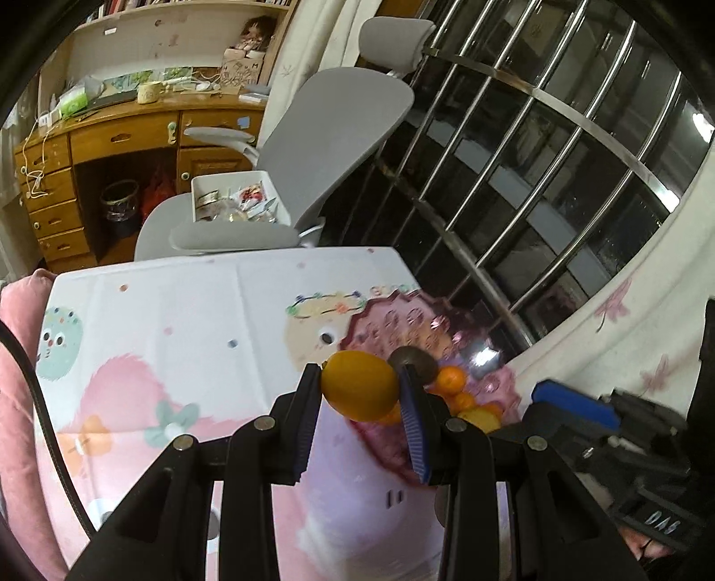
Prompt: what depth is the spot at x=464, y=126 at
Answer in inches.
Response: 19.0

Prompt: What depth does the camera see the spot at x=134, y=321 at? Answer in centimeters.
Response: 27.8

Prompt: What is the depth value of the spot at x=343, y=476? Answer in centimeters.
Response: 26.8

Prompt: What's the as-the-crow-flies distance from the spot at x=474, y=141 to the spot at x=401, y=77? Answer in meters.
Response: 0.261

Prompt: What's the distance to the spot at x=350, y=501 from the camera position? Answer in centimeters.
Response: 25.1

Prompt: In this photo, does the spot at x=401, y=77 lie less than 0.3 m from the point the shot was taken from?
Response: No

